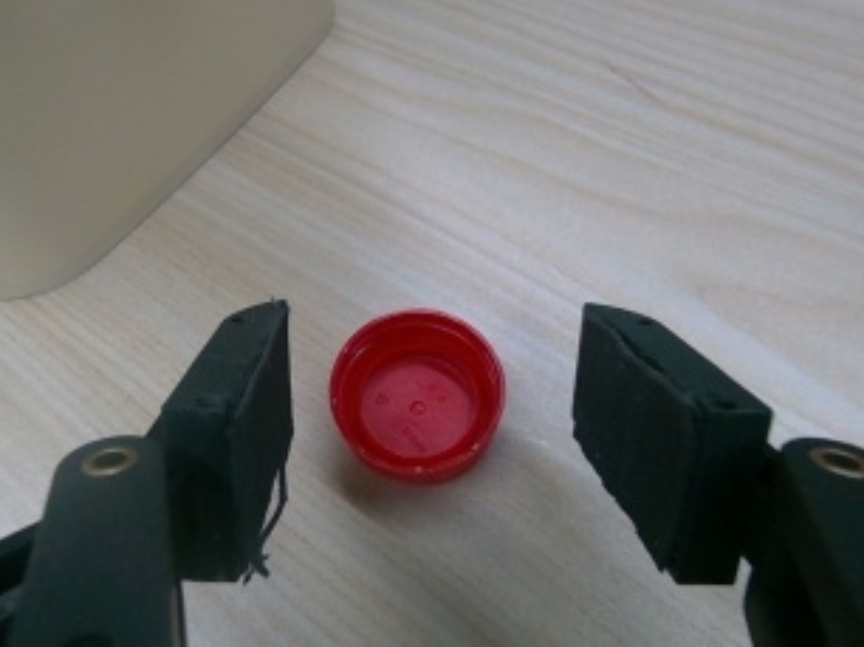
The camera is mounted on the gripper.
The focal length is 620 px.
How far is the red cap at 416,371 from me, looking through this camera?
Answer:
Maybe 0.125 m.
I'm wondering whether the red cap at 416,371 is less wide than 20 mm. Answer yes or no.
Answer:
No
